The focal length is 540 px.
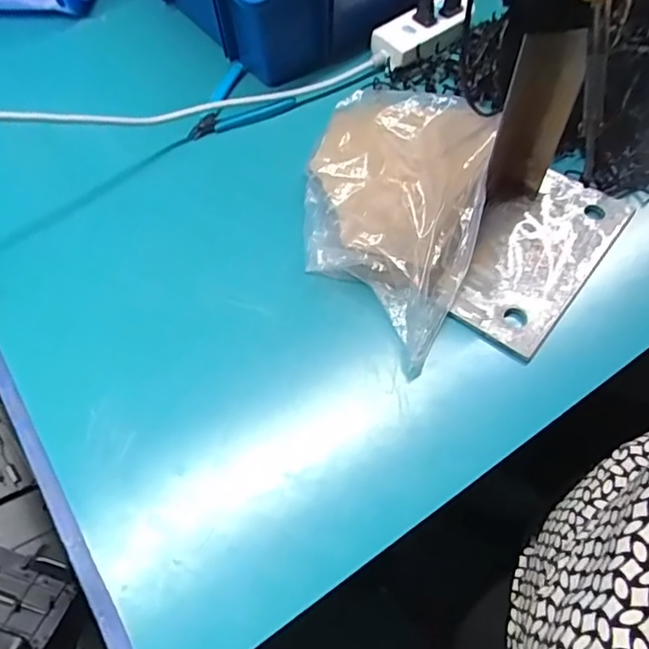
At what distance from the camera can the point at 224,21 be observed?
23.40 inches

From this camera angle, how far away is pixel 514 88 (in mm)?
416

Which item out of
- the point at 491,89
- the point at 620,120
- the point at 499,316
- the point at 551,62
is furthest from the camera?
the point at 491,89

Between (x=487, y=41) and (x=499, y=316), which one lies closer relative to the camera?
(x=499, y=316)

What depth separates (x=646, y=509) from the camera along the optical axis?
0.305 meters

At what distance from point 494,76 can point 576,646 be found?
0.524 m

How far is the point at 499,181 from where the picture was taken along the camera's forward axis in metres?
0.507

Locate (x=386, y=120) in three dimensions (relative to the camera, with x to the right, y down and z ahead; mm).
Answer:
(58, -190, 515)

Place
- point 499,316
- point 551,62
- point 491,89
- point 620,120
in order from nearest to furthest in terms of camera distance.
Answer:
point 551,62, point 499,316, point 620,120, point 491,89

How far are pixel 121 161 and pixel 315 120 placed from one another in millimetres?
216

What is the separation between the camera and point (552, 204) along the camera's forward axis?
51.5 centimetres

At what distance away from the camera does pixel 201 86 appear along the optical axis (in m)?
0.757

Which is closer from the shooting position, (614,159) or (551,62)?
(551,62)

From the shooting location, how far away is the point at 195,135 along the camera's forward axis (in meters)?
0.590

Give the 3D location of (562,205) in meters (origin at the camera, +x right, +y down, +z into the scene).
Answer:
(0.222, -0.111, 0.513)

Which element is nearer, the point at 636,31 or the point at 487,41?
the point at 636,31

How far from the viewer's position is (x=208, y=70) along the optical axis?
0.727m

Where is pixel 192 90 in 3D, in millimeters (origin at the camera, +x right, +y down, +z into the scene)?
(-189, -334, 782)

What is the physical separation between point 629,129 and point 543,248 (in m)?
0.159

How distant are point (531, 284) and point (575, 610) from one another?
263 mm

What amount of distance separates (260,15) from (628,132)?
1.236 feet

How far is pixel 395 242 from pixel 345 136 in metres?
0.135

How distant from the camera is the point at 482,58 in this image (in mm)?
597
